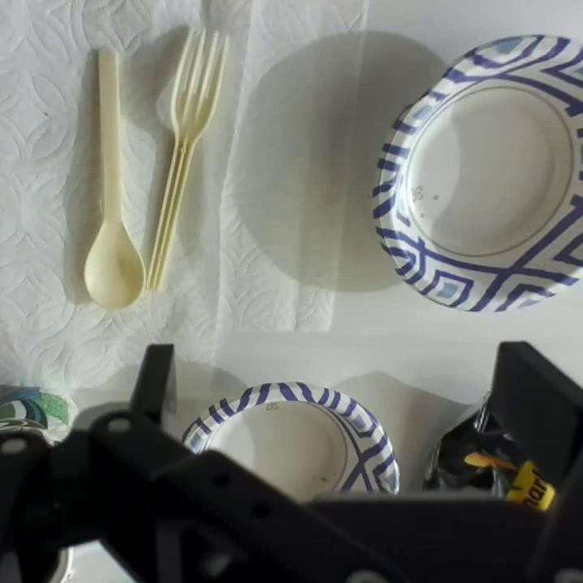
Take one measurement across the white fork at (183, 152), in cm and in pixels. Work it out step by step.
Physical size: about 14.7 cm
Edge pixels: (156, 289), (207, 32)
Apparent size = sqrt((207 - 156)^2 + (289 - 32)^2) = 262 px
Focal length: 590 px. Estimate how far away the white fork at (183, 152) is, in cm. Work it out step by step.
Depth = focal length * physical size / apparent size = 590 * 14.7 / 262 = 33.1 cm
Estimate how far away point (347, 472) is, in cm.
41.7
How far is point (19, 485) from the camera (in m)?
0.098
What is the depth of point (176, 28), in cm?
31.4
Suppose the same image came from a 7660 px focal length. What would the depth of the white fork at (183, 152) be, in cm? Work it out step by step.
Depth = focal length * physical size / apparent size = 7660 * 14.7 / 262 = 429.8 cm
